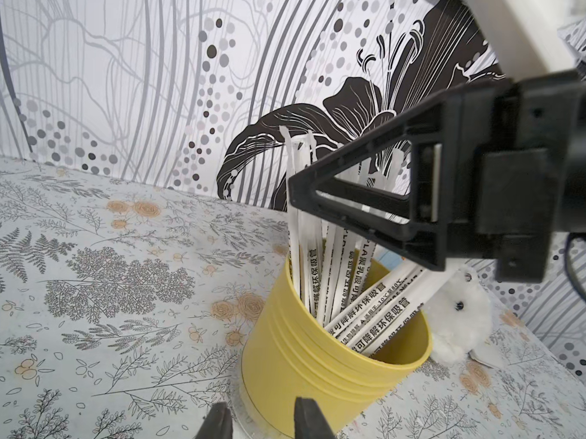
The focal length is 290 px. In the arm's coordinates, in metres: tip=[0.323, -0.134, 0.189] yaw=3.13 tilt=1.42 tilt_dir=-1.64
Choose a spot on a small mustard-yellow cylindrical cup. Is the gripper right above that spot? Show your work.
Small mustard-yellow cylindrical cup: at (296, 361)
Where the gripper would land: below the image
Gap right in the image ≈ 0.048 m
Gap up in the image ≈ 0.067 m
Image right, in the arm's axes = (cos(yaw), sin(yaw)) = (cos(3.13), sin(3.13)) = (-1.000, 0.012)
Image up, in the arm's axes = (-sin(yaw), cos(yaw)) = (-0.012, -1.000)
Move = gap right × image right + gap up × image up = 0.048 × (-1.000, 0.012) + 0.067 × (-0.012, -1.000) = (-0.049, -0.066) m
Target = tip + move = (0.323, -0.134) + (-0.049, -0.066) = (0.274, -0.200) m
Distance to move = √((-0.049)² + (-0.066)²) = 0.082 m
Lined up (within 0.02 m)? 0.082 ≥ 0.02, so no
